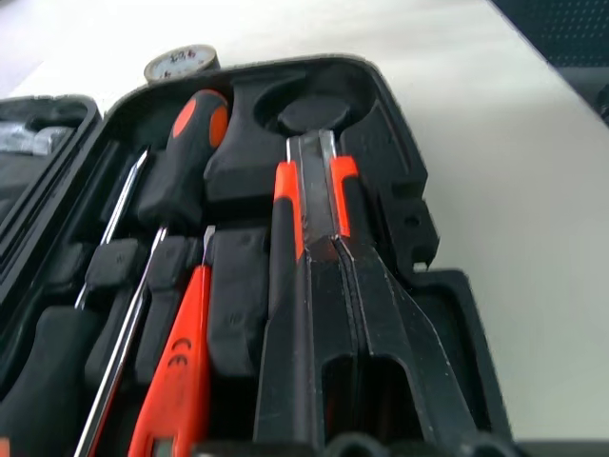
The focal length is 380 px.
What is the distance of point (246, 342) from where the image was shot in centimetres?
10.3

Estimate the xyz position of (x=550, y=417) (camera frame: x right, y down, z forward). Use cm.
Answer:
(6.7, 5.1, 10.0)

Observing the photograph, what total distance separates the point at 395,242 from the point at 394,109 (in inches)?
2.74

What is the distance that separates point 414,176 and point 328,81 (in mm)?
85

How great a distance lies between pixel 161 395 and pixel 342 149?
0.11m

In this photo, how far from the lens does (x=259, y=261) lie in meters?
0.12

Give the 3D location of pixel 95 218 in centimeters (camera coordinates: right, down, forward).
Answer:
(-8.6, -0.5, 15.4)

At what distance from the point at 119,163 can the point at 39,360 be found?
0.10 metres

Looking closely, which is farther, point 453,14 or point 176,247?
point 453,14

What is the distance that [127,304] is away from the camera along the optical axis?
0.12 m

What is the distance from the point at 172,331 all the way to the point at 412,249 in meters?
0.07

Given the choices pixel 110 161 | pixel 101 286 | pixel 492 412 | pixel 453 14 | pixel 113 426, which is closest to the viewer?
pixel 492 412

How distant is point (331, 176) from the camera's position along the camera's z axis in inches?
4.88

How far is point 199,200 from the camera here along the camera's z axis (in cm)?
15.0

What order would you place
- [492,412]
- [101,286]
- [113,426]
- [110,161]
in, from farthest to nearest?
1. [110,161]
2. [101,286]
3. [113,426]
4. [492,412]

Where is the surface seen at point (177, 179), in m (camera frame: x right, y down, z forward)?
(-0.050, -0.020, 0.149)

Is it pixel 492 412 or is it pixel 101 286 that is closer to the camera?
pixel 492 412

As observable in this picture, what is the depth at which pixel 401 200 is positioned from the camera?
12.2cm

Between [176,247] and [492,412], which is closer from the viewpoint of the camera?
[492,412]

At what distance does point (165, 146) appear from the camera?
185 millimetres

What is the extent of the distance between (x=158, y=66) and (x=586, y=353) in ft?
0.89

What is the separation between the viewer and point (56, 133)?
0.18 metres

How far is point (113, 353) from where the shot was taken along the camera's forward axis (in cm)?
11.0
